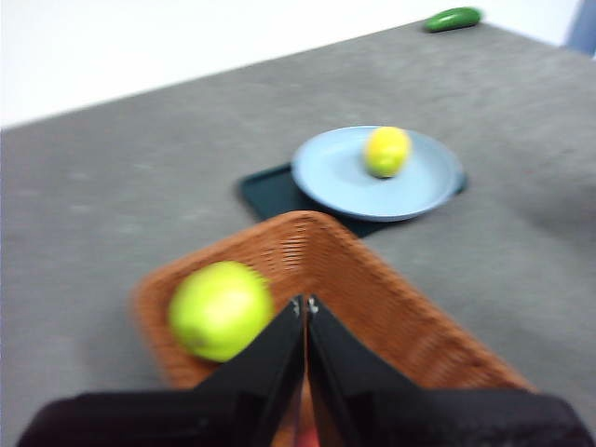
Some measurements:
Q1. I'd like the distance from the camera to the surface at (318, 319).
A) 11.1 cm
B) 16.5 cm
A1. A

Q2. how far apart the surface at (142, 81) and the surface at (399, 288)
A) 34.1 cm
B) 63.2 cm
A2. B

Q3. does the surface at (537, 281) exceed 80 cm in distance from the camera
A) Yes
B) No
A3. B

Q4. how much further is the surface at (142, 81) than the surface at (399, 288) from the cam
A) 100.3 cm
B) 41.0 cm
C) 156.8 cm
D) 64.1 cm
A4. B

Q5. Depth-wise, the surface at (562, 19) or the surface at (362, 101): which comes first?
A) the surface at (562, 19)
B) the surface at (362, 101)
A5. B

Q6. What's the camera's distance to the surface at (47, 218)?
A) 95.4 cm
B) 52.4 cm
A6. B

Q7. Distance between the surface at (537, 281) and the surface at (47, 218) please
A) 87.4 cm
B) 56.9 cm
C) 134.2 cm
A7. B

